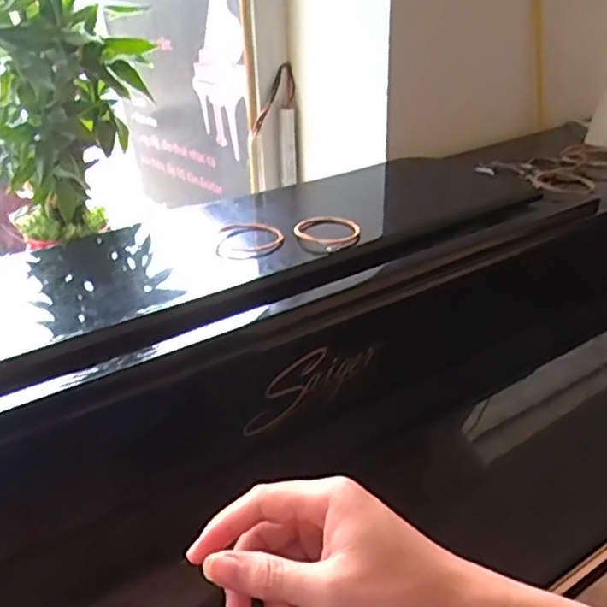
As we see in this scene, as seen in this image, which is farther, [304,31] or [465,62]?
[465,62]

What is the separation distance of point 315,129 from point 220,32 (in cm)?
45.4

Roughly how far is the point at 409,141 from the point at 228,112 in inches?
14.41

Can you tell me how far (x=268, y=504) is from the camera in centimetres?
33.9

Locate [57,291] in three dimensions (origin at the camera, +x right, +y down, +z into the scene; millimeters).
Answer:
(-269, -13, 705)

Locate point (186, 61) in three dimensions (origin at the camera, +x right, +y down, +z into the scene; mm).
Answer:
(-247, -513, 1363)

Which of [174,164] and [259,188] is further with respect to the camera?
[174,164]

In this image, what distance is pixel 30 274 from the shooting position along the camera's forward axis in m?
0.68

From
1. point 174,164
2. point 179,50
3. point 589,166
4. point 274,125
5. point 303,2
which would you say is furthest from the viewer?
point 174,164

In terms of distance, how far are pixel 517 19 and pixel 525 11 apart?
0.02 m

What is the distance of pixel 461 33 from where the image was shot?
3.096 feet

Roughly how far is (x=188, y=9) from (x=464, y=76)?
61.5 cm

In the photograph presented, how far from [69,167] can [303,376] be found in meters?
0.32

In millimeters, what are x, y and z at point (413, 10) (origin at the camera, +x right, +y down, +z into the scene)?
(166, -442, 971)

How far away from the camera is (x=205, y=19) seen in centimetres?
124.4

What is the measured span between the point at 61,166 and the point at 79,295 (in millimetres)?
159

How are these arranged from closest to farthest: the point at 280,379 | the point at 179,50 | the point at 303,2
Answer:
the point at 280,379 → the point at 303,2 → the point at 179,50

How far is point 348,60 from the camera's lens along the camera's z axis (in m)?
0.77

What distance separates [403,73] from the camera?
1.05 meters

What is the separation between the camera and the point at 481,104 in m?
0.97

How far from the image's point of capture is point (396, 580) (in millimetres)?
312

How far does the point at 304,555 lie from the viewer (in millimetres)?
362

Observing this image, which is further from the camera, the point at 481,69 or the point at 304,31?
the point at 481,69
